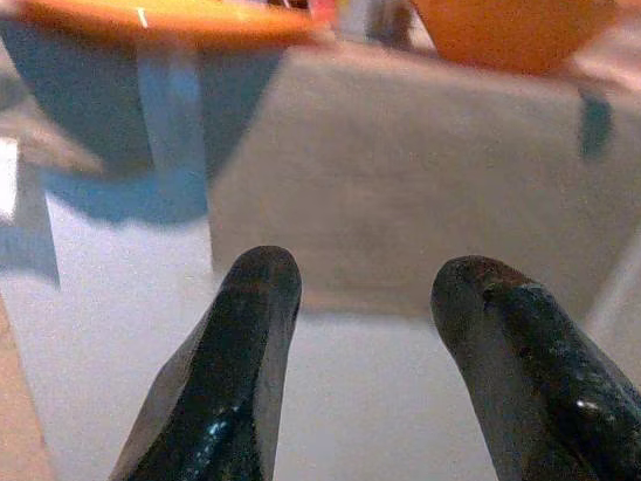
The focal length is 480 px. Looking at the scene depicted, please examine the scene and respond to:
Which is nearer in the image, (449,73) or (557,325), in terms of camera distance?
(557,325)

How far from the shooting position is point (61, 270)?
0.408 metres

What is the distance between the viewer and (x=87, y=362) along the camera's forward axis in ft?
1.513

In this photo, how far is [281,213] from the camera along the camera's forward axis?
33.6cm

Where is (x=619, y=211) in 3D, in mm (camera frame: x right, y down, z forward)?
(194, -19, 300)

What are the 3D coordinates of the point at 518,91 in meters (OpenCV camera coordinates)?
(0.117, -0.087, 0.273)

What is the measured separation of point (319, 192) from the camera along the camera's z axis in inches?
12.60

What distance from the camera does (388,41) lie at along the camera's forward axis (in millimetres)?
381

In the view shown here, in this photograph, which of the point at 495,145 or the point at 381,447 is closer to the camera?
the point at 495,145

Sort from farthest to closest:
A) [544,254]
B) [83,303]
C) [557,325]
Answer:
[83,303] > [544,254] > [557,325]

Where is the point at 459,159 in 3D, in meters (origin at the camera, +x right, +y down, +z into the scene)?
(0.087, -0.051, 0.294)

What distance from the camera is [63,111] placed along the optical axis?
1.010ft

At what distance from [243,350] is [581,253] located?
1.040 ft

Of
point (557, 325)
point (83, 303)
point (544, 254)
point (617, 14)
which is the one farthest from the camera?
point (83, 303)

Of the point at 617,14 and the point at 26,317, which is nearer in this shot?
the point at 617,14

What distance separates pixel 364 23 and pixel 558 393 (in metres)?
0.414

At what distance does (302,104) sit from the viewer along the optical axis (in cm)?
29.0

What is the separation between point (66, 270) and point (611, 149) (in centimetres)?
42.2

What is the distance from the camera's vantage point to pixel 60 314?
1.423 feet

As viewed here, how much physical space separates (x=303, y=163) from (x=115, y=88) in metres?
0.127

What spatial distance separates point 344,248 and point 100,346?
0.265 m

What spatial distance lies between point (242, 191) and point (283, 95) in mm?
76

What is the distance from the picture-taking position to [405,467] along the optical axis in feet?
1.562
